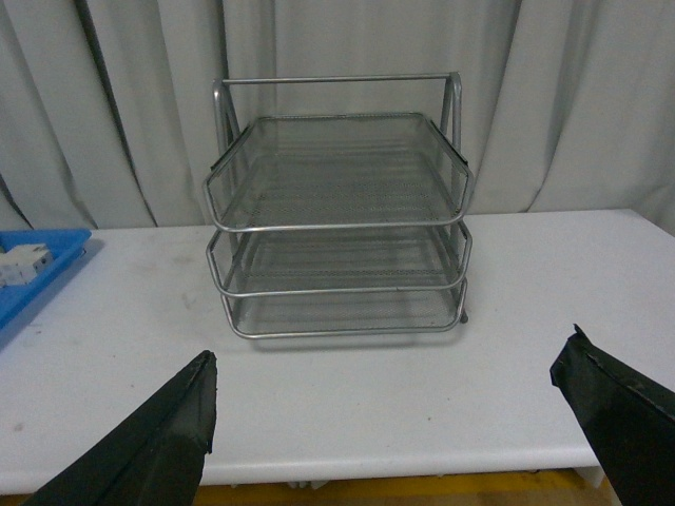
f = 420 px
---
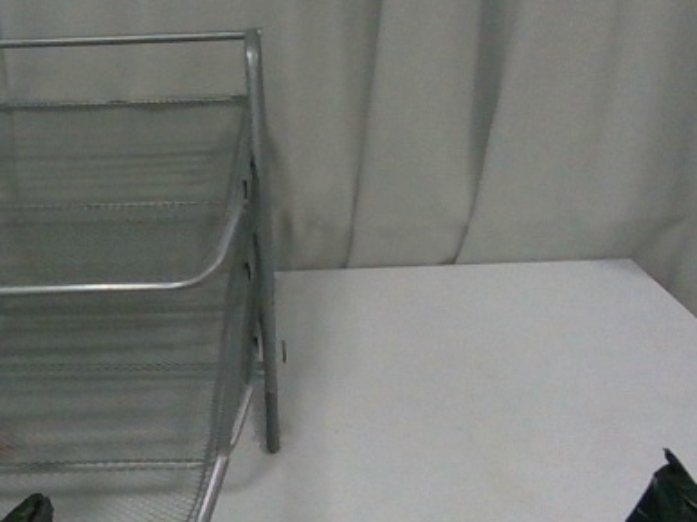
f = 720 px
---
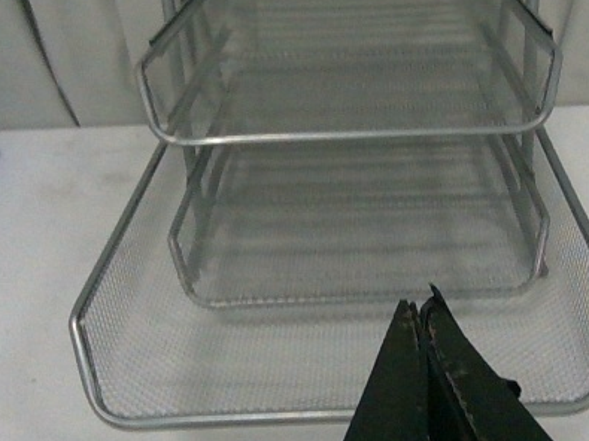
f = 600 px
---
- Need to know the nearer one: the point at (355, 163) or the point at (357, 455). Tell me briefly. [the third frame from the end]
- Looks like the point at (357, 455).
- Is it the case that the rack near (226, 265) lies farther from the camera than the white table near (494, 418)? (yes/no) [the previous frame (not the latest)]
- no
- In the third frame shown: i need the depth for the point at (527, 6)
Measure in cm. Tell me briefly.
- Estimated at 41.6 centimeters.
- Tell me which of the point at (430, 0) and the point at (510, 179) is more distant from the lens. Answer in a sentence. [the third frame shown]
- The point at (430, 0) is the farther one.
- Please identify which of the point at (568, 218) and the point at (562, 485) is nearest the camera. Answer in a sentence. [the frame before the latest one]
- The point at (562, 485) sits closer.
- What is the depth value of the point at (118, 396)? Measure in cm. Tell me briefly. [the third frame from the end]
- Close to 42.8 centimeters.
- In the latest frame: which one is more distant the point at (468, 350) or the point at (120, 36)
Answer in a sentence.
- It's the point at (120, 36).
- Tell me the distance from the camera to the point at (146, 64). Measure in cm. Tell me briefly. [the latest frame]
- Somewhere near 38.2 centimeters.
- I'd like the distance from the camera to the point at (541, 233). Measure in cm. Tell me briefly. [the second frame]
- About 77.3 centimeters from the camera.
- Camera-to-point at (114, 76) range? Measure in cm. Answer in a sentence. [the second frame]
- It's 64.8 centimeters away.
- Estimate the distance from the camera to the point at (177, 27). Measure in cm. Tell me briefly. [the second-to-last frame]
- Estimated at 63.2 centimeters.
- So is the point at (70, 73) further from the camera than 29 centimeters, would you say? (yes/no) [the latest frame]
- yes
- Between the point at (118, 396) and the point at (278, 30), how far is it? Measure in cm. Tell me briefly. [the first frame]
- Looks like 50.5 centimeters.
